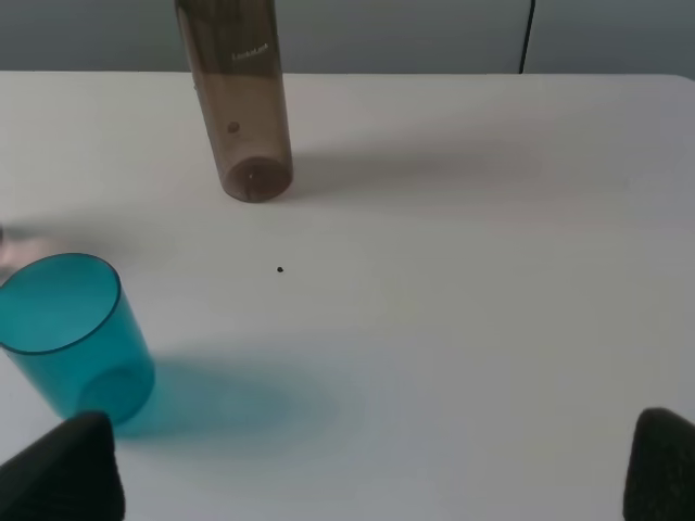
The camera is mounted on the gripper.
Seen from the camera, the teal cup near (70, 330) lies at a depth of 40 cm.
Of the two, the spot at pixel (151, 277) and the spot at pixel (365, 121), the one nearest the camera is the spot at pixel (151, 277).
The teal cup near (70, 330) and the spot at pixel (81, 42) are 54 cm apart.
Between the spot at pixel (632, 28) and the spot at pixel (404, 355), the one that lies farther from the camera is the spot at pixel (632, 28).
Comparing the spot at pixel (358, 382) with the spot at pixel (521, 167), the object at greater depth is the spot at pixel (521, 167).
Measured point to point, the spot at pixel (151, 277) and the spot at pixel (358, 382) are 18 cm apart.
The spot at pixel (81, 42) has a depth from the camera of 82 cm.
